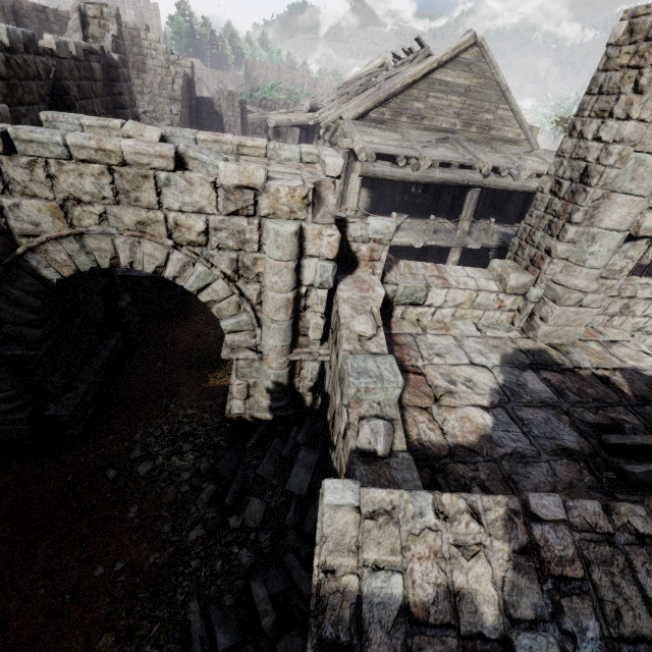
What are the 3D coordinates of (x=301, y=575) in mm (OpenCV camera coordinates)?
(-328, 3277, 4289)

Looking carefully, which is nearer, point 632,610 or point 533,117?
point 632,610

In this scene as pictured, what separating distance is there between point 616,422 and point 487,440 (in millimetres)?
2504

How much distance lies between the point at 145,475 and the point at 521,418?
20.7 ft

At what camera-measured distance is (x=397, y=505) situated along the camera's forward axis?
109 inches

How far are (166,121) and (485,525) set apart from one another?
65.8 feet

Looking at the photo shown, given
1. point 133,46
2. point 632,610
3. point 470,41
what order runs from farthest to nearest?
1. point 133,46
2. point 470,41
3. point 632,610

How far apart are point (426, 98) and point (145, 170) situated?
1194 cm

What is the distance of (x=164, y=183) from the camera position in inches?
160

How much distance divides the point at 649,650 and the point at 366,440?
252 cm

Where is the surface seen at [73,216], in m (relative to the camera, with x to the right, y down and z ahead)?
(-3.21, -1.39, 4.15)

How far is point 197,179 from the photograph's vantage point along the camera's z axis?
4.08 meters

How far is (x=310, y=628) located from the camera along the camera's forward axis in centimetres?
231

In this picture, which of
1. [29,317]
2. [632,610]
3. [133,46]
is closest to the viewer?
[632,610]

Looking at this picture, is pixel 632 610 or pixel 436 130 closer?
pixel 632 610

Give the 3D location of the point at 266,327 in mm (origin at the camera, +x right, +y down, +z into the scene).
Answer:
(-965, 25, 5281)

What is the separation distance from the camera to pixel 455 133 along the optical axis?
42.5ft

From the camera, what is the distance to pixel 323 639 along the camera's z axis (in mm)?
2250

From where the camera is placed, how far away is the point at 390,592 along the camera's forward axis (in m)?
2.39

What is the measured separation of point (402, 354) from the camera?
6066 mm

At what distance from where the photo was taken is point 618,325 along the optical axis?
806 cm

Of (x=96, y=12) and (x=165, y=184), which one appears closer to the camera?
(x=165, y=184)

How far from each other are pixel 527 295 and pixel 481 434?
3772 mm
